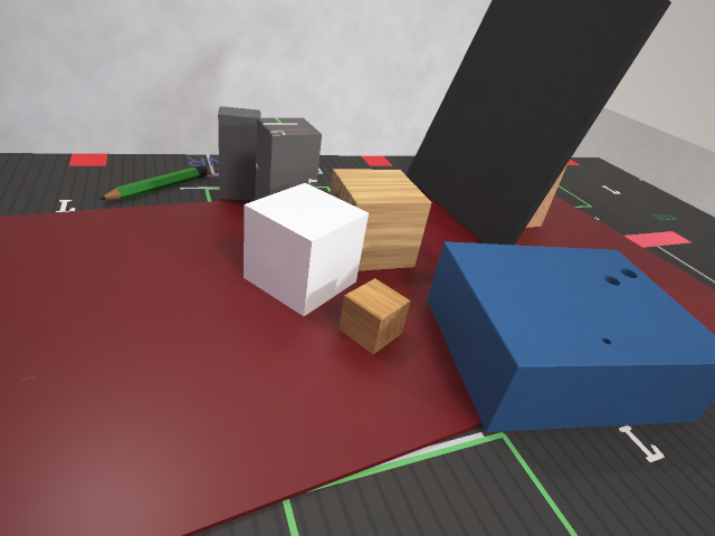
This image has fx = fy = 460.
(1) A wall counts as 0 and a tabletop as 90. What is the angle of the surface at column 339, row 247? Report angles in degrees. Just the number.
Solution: 0
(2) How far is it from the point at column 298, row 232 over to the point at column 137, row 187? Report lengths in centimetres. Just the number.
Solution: 17.6
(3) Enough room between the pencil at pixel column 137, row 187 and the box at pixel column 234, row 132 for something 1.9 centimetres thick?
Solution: yes
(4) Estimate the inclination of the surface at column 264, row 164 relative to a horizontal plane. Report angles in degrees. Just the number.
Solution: 90
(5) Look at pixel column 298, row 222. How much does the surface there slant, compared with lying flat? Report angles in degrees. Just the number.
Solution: 0
